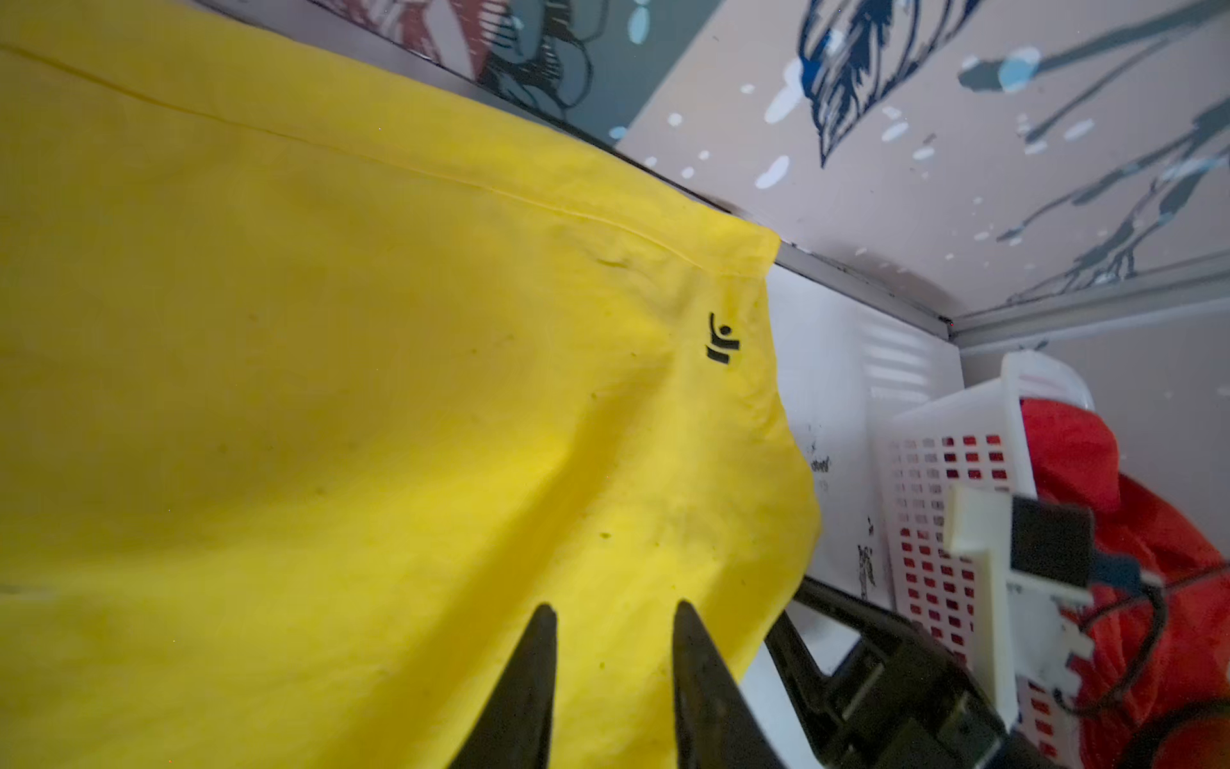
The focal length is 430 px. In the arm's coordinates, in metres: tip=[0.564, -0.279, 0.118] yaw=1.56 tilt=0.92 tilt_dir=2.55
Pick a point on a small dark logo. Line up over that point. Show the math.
Small dark logo: pixel (719, 334)
Spot straight below the gripper: (479, 575)
Offset right in the image ≈ 0.144 m
Offset up in the image ≈ 0.117 m
Image right, in the arm's axes = (cos(yaw), sin(yaw)) = (cos(1.56), sin(1.56)) = (0.011, 1.000)
Image up, in the arm's axes = (-sin(yaw), cos(yaw)) = (-1.000, 0.011)
Move = offset right · image right + offset up · image up = 0.144 · (0.011, 1.000) + 0.117 · (-1.000, 0.011) = (-0.115, 0.145) m
Target = tip + move = (0.564, -0.279) + (-0.115, 0.145) = (0.449, -0.134) m
Distance to move = √((-0.115)² + 0.145²) = 0.185 m
Lined up before the move (within 0.02 m)? 0.185 ≥ 0.02, so no
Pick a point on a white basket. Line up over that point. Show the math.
White basket: pixel (958, 439)
Spot straight below the gripper: (479, 575)
Offset right in the image ≈ 0.312 m
Offset up in the image ≈ 0.061 m
Image right, in the arm's axes = (cos(yaw), sin(yaw)) = (cos(1.56), sin(1.56)) = (0.011, 1.000)
Image up, in the arm's axes = (-sin(yaw), cos(yaw)) = (-1.000, 0.011)
Move = offset right · image right + offset up · image up = 0.312 · (0.011, 1.000) + 0.061 · (-1.000, 0.011) = (-0.058, 0.313) m
Target = tip + move = (0.564, -0.279) + (-0.058, 0.313) = (0.506, 0.034) m
Distance to move = √((-0.058)² + 0.313²) = 0.318 m
Lined up before the move (within 0.02 m)? 0.318 ≥ 0.02, so no
